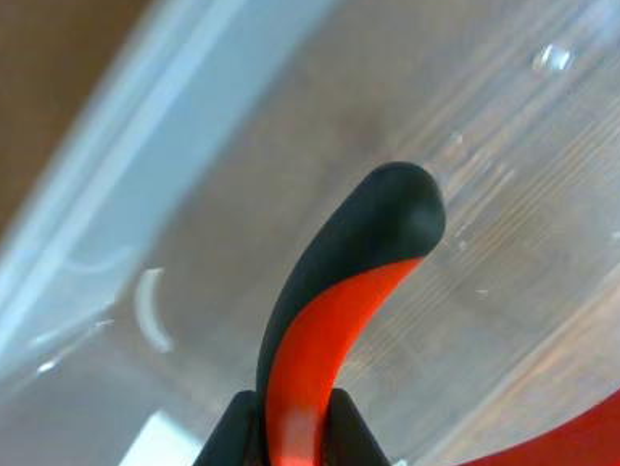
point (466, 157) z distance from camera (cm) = 21.3
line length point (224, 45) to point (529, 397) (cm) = 19.9
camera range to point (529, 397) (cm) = 23.2
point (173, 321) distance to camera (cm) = 23.7
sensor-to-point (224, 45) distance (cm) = 21.1
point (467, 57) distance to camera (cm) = 20.5
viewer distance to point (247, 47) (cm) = 21.0
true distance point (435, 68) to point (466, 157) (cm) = 3.7
